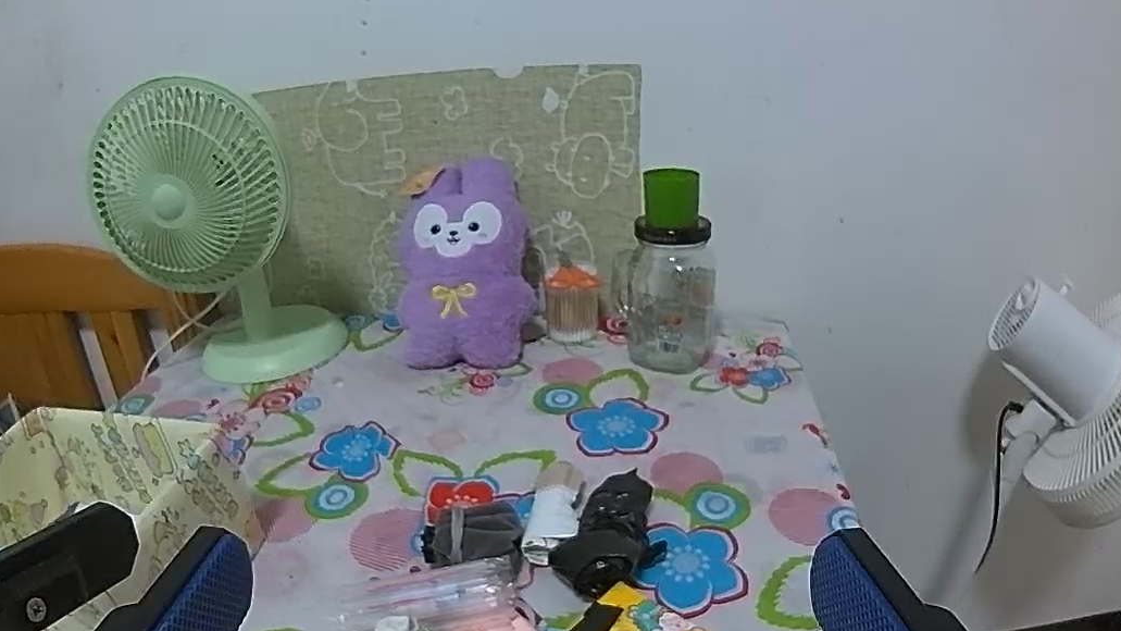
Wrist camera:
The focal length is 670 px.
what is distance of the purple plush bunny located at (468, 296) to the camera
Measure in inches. 25.3 inches.
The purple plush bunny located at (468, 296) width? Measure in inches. 4.8 inches.
